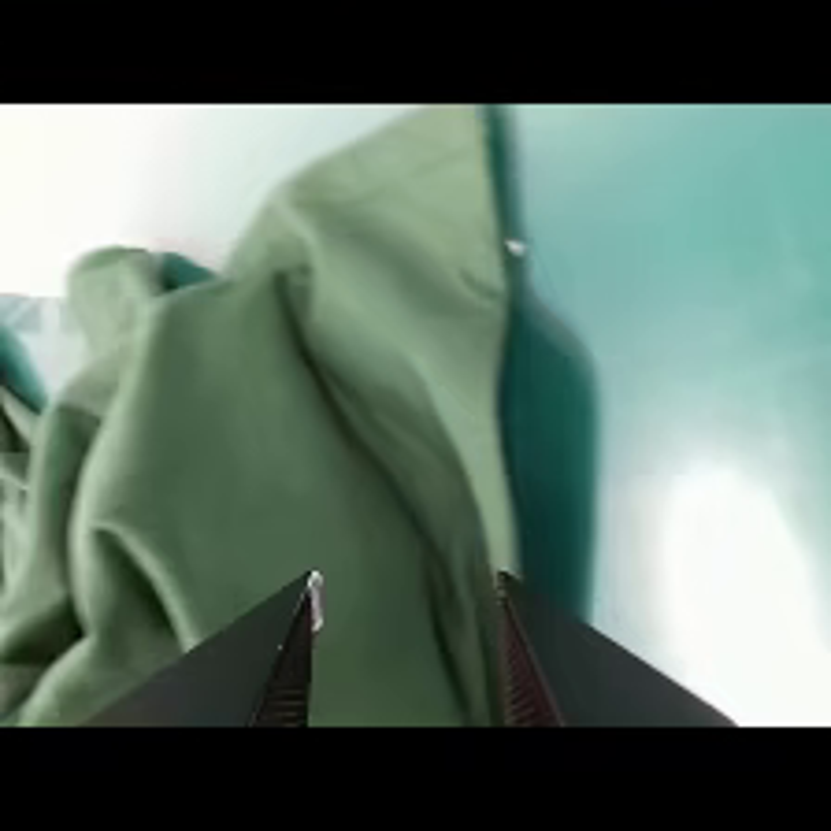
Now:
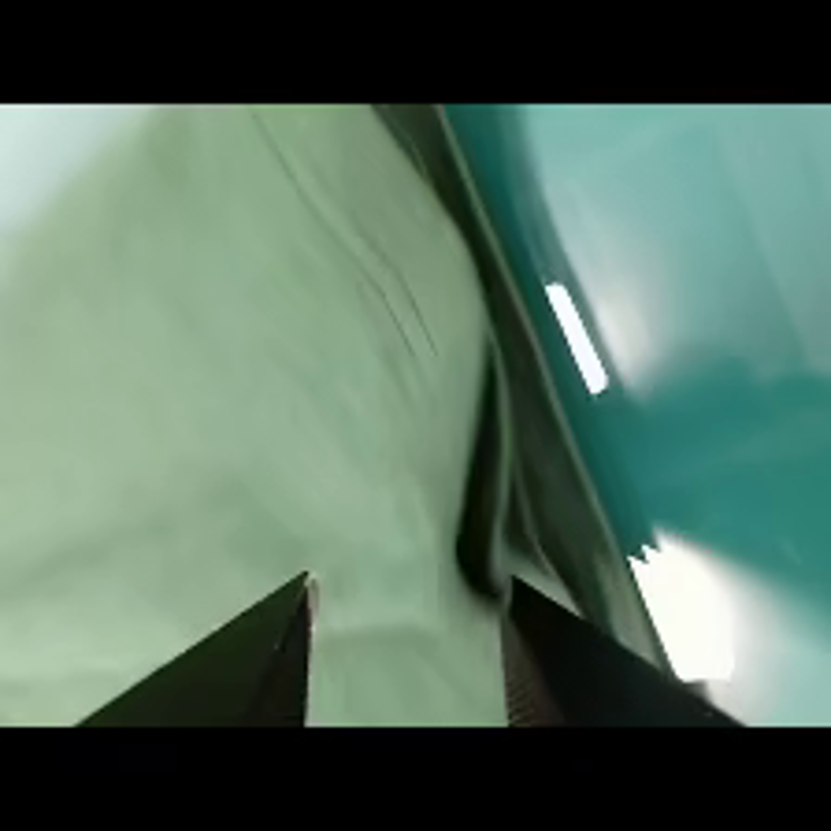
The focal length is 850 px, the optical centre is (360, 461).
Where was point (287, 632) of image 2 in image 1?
on the gripper
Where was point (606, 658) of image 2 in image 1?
on the gripper
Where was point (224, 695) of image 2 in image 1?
on the gripper
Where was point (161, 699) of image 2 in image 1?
on the gripper
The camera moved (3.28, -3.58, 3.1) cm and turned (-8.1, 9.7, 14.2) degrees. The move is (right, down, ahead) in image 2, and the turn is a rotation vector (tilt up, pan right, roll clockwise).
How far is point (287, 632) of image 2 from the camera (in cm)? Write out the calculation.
Same point in image 1: it moves with the camera, so can't triangulate
Depth by eye ≈ 13.9 cm
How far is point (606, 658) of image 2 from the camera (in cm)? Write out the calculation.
Same point in image 1: it moves with the camera, so can't triangulate
Depth by eye ≈ 12.3 cm
